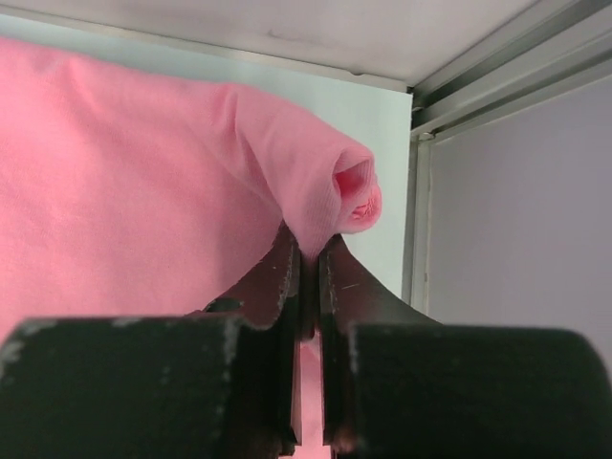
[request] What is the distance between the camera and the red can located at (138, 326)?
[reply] The camera can't see the red can from here.
[request] From this vantage point, how far off is the pink cloth located at (143, 172)?
[reply] 173 mm
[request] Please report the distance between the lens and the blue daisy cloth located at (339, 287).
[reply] The camera can't see the blue daisy cloth from here.
